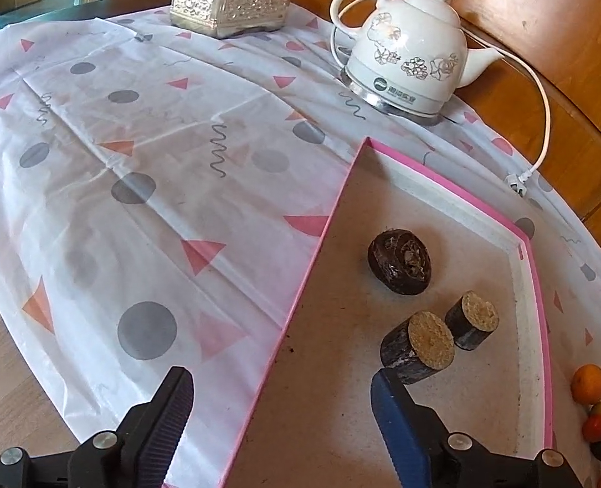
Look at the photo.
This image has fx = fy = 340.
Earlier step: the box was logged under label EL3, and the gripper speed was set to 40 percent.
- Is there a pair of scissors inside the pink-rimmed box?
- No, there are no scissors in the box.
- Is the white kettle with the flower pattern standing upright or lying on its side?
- standing upright
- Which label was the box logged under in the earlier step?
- EL3
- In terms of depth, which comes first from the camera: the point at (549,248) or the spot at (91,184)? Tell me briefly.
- The spot at (91,184), I think.
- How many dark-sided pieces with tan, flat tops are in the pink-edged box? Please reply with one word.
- Two
